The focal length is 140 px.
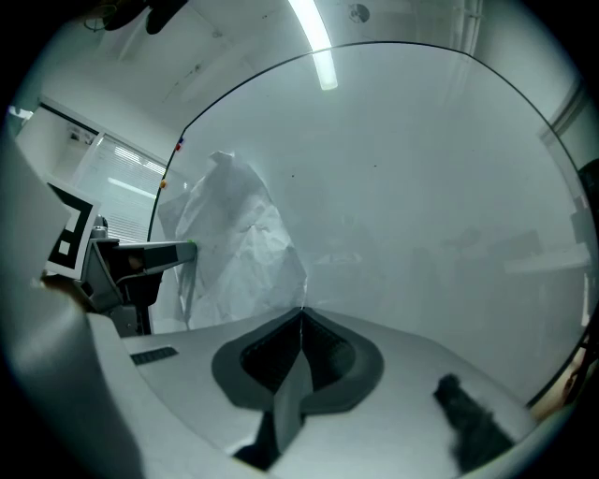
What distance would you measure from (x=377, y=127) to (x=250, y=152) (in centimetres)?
16.0

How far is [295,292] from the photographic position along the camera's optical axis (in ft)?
0.349

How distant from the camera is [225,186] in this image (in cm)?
16.9

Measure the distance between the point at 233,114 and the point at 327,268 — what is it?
37.1 centimetres

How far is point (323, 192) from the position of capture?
120 mm

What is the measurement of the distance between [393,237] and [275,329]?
0.332 ft

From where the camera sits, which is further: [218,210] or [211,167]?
[211,167]

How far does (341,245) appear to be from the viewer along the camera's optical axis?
10.6cm

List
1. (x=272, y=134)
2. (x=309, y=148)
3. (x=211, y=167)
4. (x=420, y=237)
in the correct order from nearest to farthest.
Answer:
1. (x=420, y=237)
2. (x=309, y=148)
3. (x=272, y=134)
4. (x=211, y=167)

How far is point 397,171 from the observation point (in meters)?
0.100

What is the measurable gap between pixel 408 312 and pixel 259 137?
0.841 feet

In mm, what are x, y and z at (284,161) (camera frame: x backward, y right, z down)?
(-144, -20, -86)

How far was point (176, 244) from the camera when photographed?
0.140 metres

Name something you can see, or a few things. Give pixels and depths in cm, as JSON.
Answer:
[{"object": "paper", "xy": [233, 243], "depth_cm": 14.3}]

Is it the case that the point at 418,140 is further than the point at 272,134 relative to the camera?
No

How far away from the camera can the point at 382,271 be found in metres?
0.092

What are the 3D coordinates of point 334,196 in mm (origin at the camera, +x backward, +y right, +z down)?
(-115, 28, -36)

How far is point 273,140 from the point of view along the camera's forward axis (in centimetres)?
15.9
